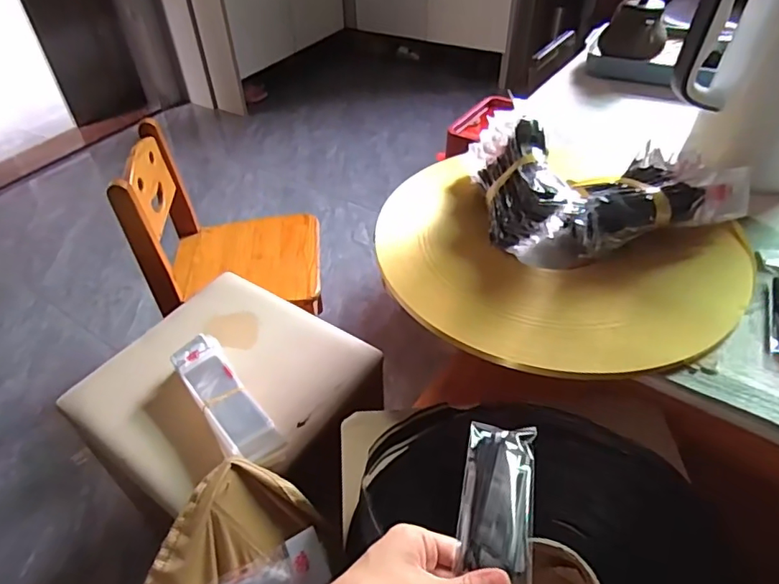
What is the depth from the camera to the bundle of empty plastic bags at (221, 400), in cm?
65.5
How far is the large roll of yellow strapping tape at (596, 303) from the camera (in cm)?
58.3
